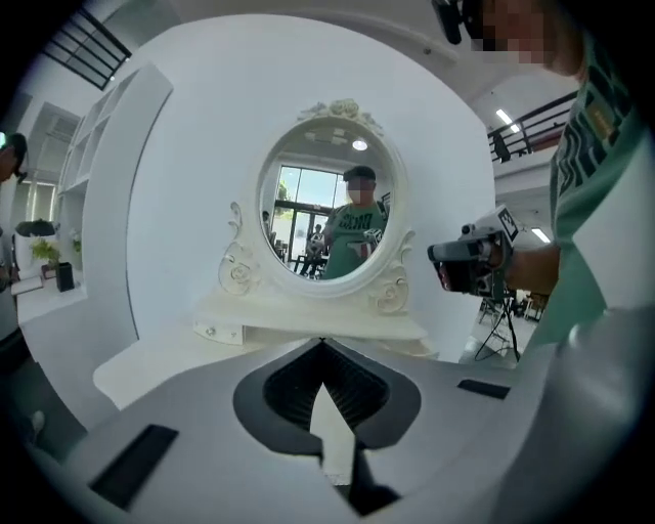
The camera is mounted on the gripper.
The z-distance from the camera to the point at (x=332, y=309) is 51.0 centimetres.
From the lens, the point at (x=199, y=296) is about 46.1 centimetres away.
From the camera's viewpoint, the farther of the point at (x=374, y=303) and the point at (x=219, y=344) is the point at (x=374, y=303).
The point at (x=336, y=154) has a depth from the camera of 48.6 centimetres.
